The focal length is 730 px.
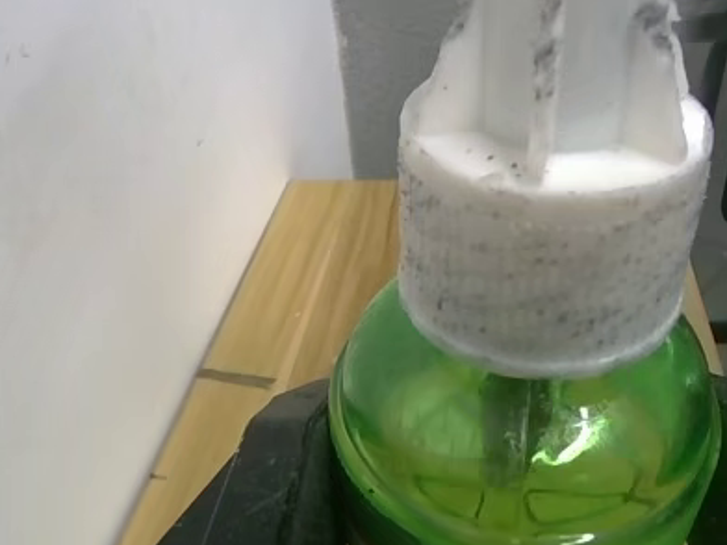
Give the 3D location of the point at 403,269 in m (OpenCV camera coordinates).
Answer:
(0.004, 0.000, 0.067)

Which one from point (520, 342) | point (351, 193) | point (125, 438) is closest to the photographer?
point (520, 342)

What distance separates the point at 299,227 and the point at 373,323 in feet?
1.571

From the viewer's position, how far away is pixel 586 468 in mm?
63

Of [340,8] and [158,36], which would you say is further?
[340,8]

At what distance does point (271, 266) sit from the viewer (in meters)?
0.510

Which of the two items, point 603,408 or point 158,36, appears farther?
point 158,36

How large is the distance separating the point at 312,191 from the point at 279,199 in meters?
0.030

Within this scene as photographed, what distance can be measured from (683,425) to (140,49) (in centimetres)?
35.1

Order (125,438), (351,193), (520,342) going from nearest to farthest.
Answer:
(520,342)
(125,438)
(351,193)

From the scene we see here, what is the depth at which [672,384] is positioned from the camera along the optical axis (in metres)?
0.066

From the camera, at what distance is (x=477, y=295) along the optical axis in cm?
5.9

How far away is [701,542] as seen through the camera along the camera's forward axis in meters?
0.077

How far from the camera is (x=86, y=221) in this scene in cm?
32.0

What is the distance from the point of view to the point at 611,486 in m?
0.064

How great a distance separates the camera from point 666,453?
0.065 metres

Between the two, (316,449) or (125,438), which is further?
(125,438)

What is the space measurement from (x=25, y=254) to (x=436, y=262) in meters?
0.256

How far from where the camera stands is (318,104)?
2.210 feet

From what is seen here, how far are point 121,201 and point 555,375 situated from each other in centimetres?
31.5

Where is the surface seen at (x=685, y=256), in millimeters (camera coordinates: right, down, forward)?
(27, -1, 59)

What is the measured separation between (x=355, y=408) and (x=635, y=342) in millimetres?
28

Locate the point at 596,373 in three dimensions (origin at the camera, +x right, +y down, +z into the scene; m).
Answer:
(0.020, 0.009, 0.060)
